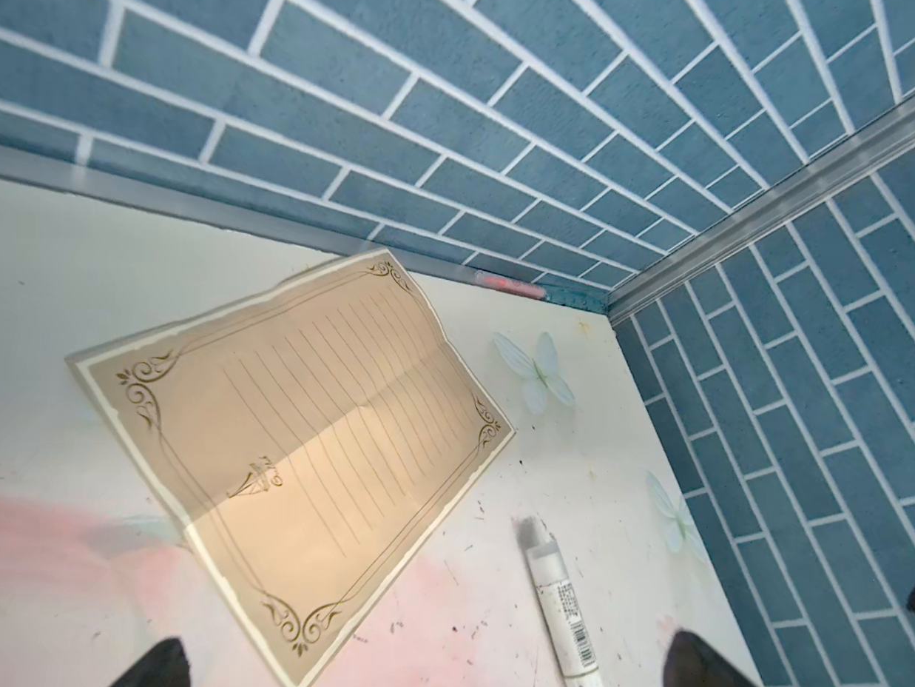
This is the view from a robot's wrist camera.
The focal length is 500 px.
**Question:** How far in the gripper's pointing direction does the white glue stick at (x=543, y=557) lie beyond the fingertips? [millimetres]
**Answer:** 208 millimeters.

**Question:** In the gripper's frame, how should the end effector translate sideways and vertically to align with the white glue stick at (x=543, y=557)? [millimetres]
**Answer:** 92 millimeters right; 193 millimeters down.

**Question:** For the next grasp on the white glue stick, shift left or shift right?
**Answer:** Right.

